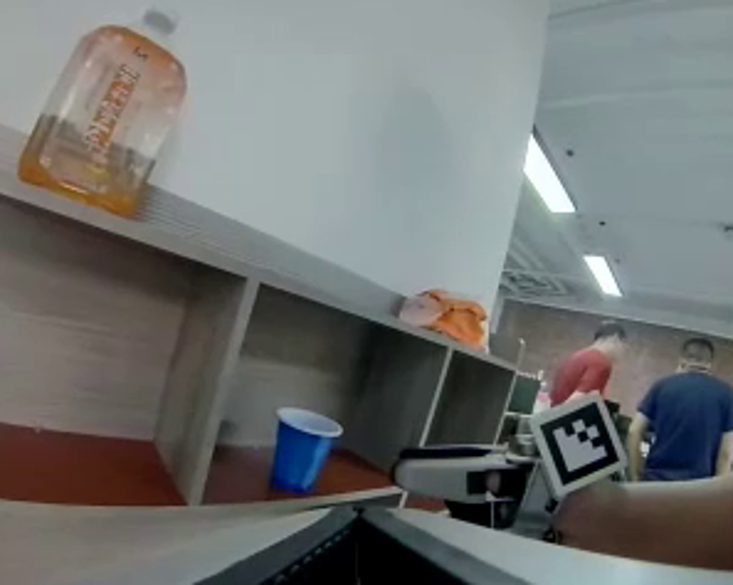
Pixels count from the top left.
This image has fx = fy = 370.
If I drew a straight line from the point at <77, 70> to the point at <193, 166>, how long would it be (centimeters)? 16.3 cm
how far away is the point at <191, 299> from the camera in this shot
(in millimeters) 372 mm
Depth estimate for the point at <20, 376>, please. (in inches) 10.5 in
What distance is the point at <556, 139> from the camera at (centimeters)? 236.3 cm
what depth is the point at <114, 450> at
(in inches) 12.1 in
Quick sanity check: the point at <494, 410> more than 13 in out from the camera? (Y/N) Y
